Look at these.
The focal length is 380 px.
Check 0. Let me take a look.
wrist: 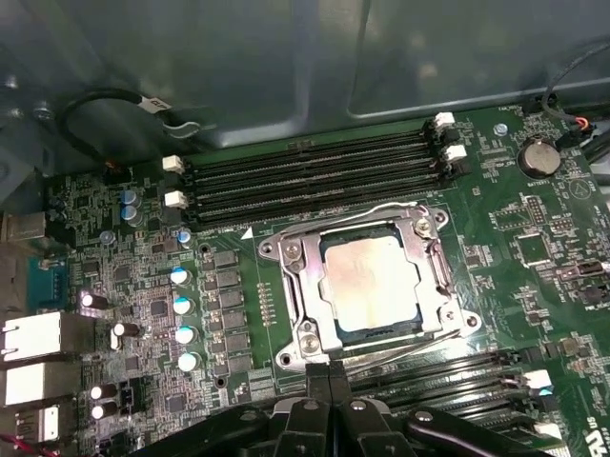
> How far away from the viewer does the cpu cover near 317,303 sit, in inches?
The camera is 7.3 inches from the cpu cover near 317,303.
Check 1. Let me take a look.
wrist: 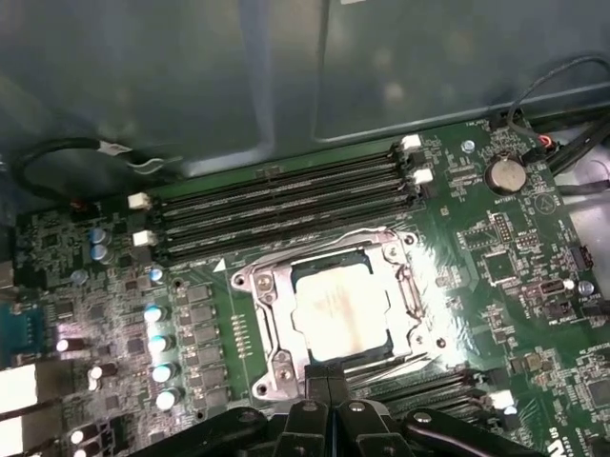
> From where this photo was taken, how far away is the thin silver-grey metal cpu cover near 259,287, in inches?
Maybe 7.6 inches.
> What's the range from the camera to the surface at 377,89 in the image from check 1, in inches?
6.9 inches.
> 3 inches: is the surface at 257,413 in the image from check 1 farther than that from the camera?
yes
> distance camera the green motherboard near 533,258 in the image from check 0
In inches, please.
The camera is 7.8 inches from the green motherboard near 533,258 in the image from check 0.
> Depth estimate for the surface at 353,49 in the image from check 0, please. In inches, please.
About 6.5 inches.
